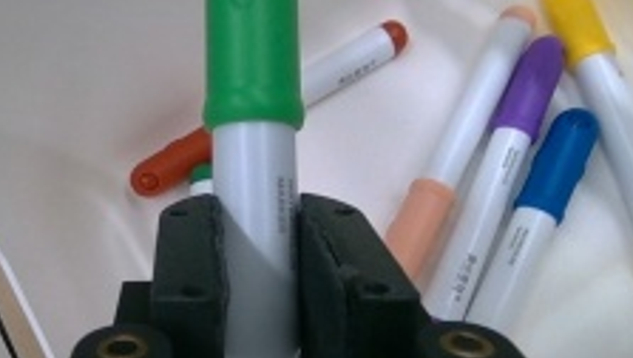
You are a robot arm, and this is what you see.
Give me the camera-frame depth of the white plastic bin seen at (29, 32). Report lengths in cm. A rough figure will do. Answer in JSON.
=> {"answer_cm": 18}
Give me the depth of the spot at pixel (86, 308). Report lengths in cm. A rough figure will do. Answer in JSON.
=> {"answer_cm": 20}
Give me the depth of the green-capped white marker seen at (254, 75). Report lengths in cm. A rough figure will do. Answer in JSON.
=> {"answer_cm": 10}
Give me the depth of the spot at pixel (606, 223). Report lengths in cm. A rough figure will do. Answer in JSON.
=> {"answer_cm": 25}
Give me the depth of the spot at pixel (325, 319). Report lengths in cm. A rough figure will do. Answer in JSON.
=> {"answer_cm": 8}
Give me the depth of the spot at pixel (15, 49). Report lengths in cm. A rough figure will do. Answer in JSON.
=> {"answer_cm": 18}
